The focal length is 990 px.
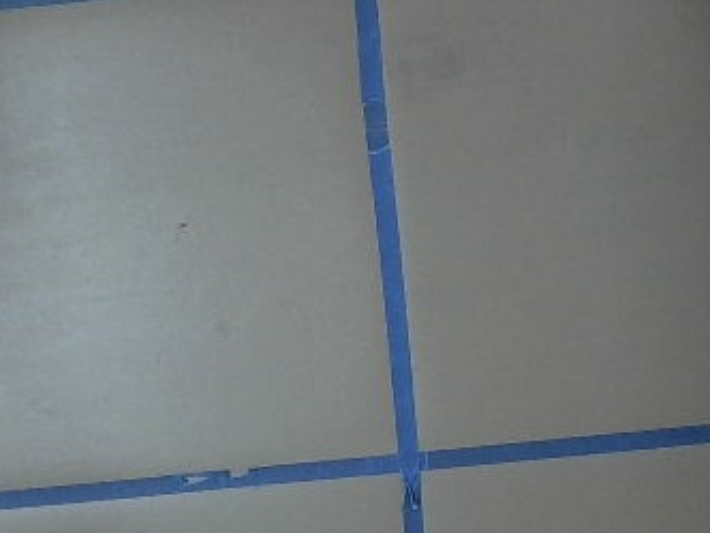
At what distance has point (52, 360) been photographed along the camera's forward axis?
480 millimetres

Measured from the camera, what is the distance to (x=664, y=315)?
1.538 ft

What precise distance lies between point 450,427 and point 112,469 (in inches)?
6.56

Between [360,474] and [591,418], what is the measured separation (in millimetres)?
116

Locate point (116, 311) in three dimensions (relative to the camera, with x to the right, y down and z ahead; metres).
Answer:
(-0.112, 0.021, 0.472)

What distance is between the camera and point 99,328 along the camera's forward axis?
474 millimetres

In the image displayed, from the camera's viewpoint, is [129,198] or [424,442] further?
[424,442]

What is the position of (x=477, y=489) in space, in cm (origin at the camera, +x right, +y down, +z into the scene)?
(6.1, 10.9, 49.7)

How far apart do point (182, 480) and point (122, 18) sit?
0.225 m

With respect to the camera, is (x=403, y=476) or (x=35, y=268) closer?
(x=35, y=268)

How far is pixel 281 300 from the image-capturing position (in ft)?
1.538

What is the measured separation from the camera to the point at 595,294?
46.6 cm

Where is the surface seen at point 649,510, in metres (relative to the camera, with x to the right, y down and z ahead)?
(0.146, 0.121, 0.500)

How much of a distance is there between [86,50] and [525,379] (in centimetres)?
25.3

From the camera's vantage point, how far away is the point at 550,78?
435 millimetres

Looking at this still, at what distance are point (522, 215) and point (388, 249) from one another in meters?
0.064

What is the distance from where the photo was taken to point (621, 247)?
1.505ft

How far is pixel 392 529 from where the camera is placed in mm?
505

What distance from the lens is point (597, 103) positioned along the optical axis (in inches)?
17.27

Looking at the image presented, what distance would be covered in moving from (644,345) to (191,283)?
216 millimetres
